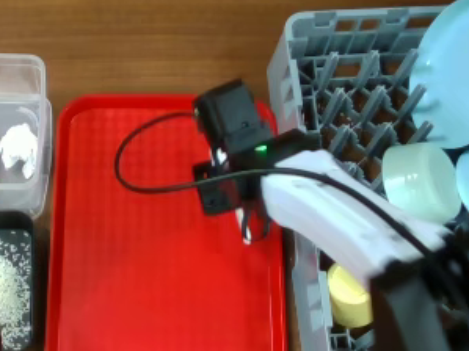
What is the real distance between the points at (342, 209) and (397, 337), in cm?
12.5
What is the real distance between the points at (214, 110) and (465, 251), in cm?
30.9
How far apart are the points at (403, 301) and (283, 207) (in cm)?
18.3
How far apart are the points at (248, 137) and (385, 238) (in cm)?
22.1
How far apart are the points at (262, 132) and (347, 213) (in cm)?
17.7
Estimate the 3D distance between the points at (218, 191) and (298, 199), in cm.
23.4
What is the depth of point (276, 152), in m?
0.645
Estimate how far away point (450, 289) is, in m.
0.511
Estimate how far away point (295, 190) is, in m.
0.603
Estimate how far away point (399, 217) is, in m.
0.538
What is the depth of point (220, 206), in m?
0.832
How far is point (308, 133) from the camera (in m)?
0.657
